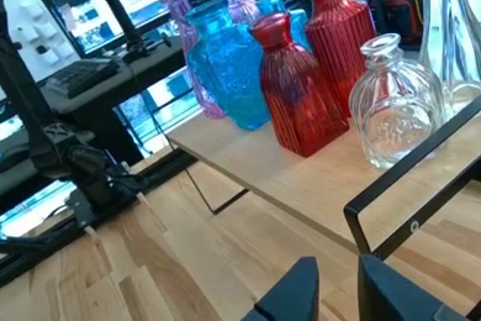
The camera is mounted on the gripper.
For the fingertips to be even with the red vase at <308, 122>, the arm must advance 24.6 centimetres.
